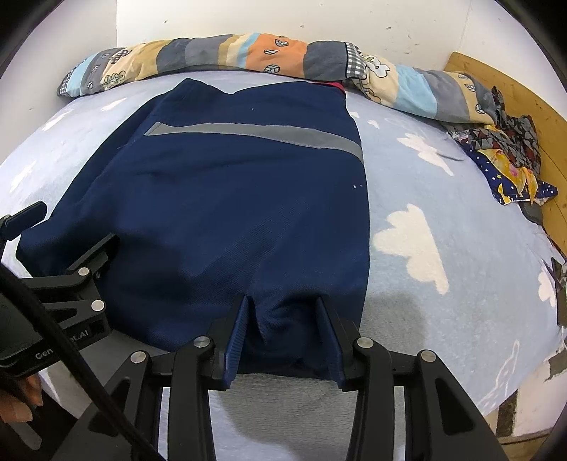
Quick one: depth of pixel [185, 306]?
0.118 m.
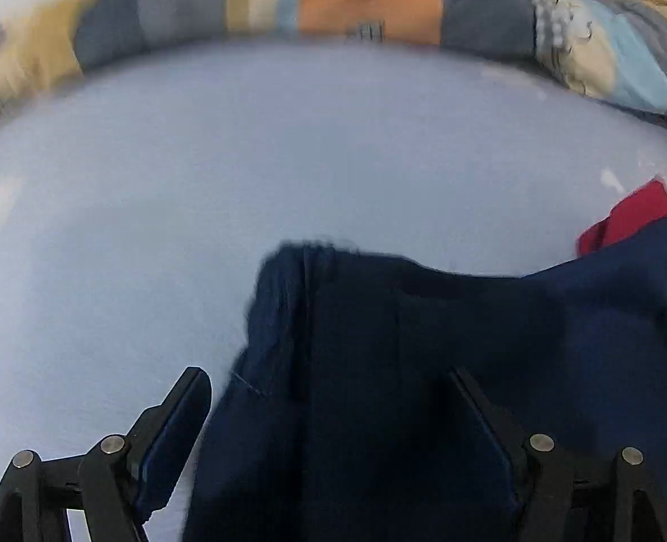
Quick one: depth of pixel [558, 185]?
0.209 m.
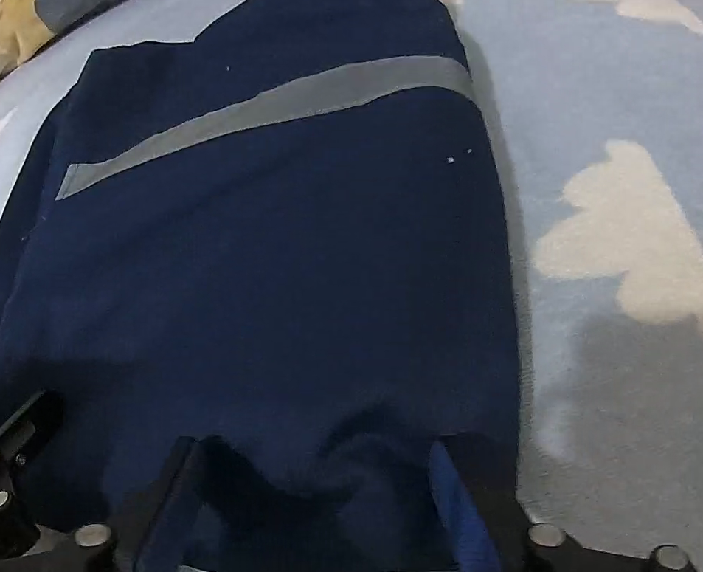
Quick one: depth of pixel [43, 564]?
0.053 m.
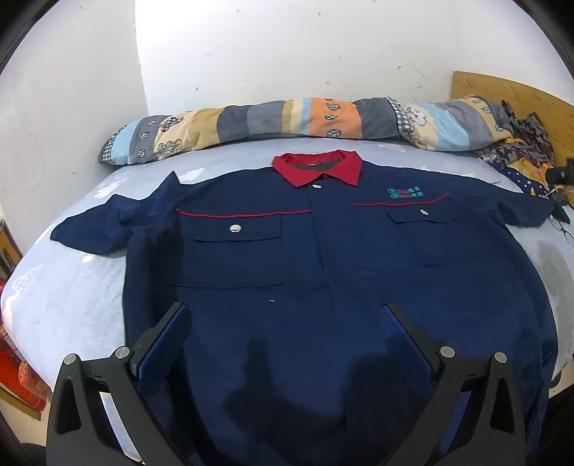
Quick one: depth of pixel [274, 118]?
0.634 m.
